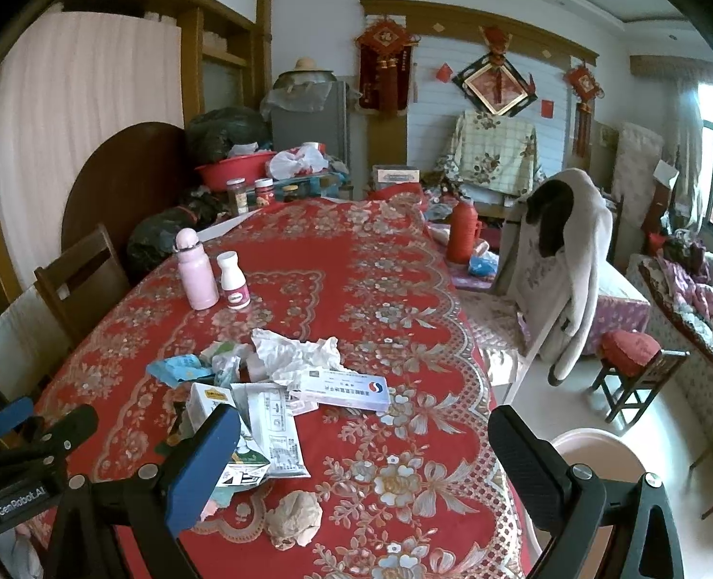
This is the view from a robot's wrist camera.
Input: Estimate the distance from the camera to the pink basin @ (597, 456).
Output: Around 0.313 m
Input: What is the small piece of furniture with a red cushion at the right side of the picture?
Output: A small wooden stool
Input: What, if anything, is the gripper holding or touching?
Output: The gripper does not appear to be holding anything.
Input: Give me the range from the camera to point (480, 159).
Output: Around 2.476 m
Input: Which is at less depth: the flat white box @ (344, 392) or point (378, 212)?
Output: The flat white box @ (344, 392)
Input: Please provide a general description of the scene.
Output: The photo shows a cluttered living space with a large table covered by a patterned red cloth, on which bottles, boxes and crumpled wrappers are lying. Red ornaments hang on the far wall, and chairs, fabrics and assorted household items fill the room. Parts of black gripper arms with blue pads are visible in the foreground.
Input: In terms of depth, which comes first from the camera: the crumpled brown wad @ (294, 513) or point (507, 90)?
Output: The crumpled brown wad @ (294, 513)
